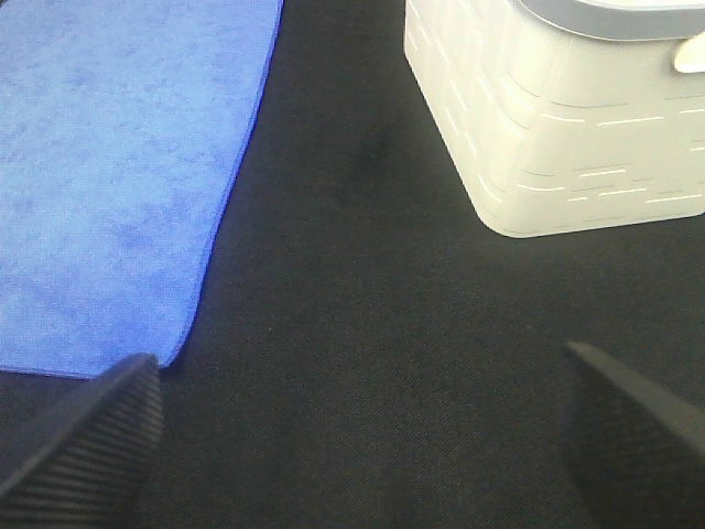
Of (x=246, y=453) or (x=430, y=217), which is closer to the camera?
(x=246, y=453)

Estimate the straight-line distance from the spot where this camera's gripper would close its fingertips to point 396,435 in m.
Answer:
0.246

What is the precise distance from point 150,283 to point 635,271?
37.2 cm

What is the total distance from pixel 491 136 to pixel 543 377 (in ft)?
0.568

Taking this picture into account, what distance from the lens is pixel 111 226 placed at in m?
0.447

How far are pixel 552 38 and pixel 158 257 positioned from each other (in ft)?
1.029

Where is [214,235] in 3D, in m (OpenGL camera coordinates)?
(-0.112, 0.008, -0.444)

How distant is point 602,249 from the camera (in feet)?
1.465

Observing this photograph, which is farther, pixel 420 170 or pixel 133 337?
pixel 420 170

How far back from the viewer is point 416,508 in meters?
0.322

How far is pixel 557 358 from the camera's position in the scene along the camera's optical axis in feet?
1.264

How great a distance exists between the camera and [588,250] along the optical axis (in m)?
0.445

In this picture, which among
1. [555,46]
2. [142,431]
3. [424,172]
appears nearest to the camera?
[142,431]

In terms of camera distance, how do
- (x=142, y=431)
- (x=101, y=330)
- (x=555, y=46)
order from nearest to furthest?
(x=142, y=431) → (x=555, y=46) → (x=101, y=330)

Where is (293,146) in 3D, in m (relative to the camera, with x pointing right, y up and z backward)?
(-0.055, 0.093, -0.514)

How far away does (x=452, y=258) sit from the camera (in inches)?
17.21

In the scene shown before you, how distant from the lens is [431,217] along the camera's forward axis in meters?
0.463

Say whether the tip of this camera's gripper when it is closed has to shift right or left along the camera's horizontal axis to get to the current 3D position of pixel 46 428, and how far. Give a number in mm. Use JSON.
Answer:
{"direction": "left", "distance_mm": 48}

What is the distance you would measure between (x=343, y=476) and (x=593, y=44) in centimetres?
28.4

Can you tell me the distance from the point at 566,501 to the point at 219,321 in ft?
0.823

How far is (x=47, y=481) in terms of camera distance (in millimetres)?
78

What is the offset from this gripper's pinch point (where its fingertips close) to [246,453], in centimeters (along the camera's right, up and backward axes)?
(-6.5, -9.6, -21.9)

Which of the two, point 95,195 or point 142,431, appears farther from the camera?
point 95,195

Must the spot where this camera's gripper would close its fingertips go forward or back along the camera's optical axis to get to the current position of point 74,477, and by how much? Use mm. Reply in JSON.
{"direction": "back", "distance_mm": 35}

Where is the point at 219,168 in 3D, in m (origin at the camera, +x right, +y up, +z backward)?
(-0.119, 0.069, -0.493)

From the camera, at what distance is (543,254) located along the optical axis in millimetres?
443

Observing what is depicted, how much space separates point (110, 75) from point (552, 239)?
1.509 feet
